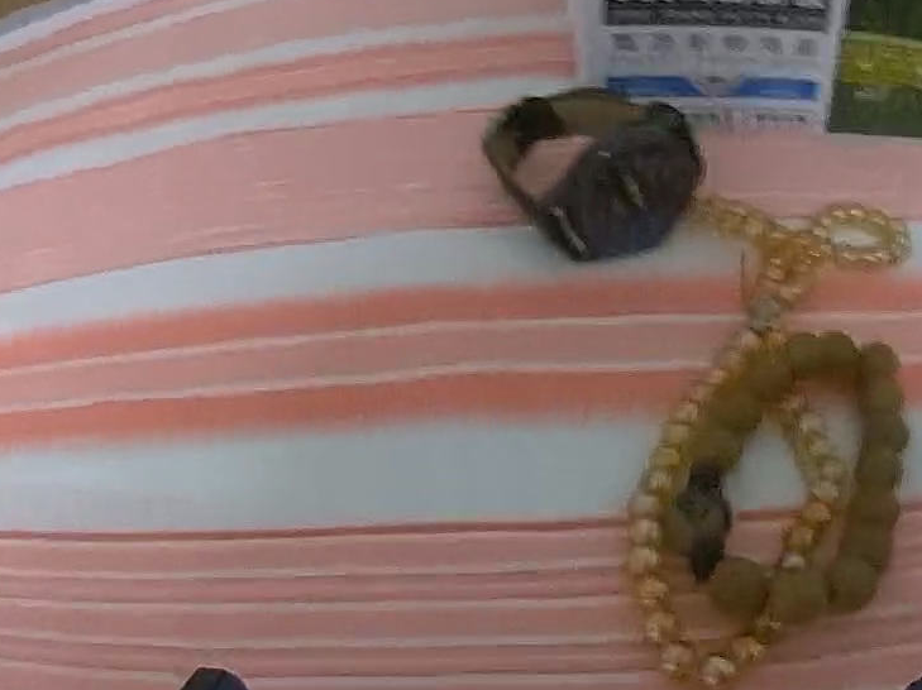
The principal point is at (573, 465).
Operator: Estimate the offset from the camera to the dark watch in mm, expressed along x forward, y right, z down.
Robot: (193, 7, -74)
